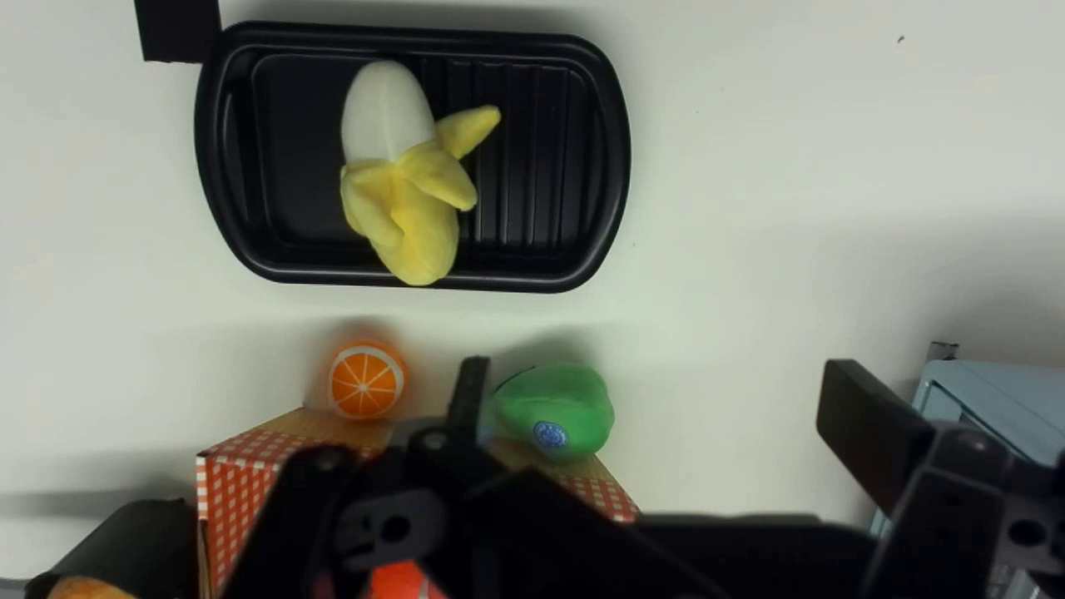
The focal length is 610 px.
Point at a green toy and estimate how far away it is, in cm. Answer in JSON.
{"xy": [552, 408], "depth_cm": 39.0}
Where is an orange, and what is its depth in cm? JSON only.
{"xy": [368, 371], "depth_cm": 40.3}
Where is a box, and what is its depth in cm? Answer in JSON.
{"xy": [238, 467], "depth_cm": 38.6}
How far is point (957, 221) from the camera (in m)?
0.408
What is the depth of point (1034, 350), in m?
0.440
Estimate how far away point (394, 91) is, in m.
0.330
